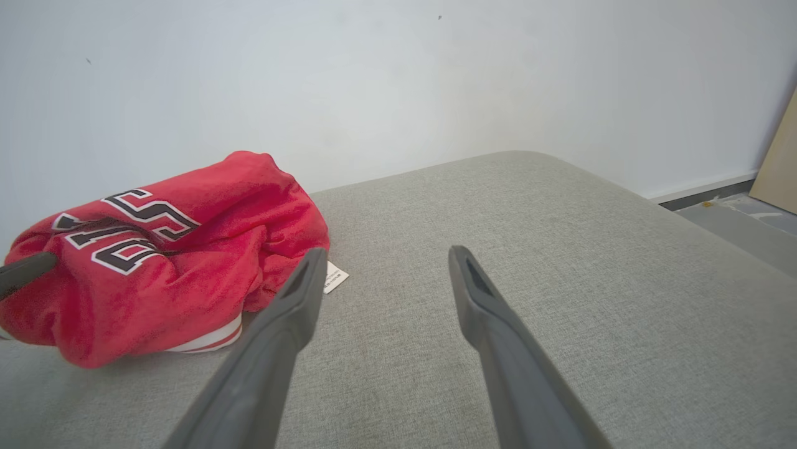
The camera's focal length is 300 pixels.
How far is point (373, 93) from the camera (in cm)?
56.4
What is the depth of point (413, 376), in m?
0.187
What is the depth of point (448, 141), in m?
0.632
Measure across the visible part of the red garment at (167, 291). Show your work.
Physical size ≈ 12.0 cm
Opposite edges: (133, 189), (188, 351)
Size in pixels = sqrt((188 - 133)^2 + (351 - 189)^2) = 171 px
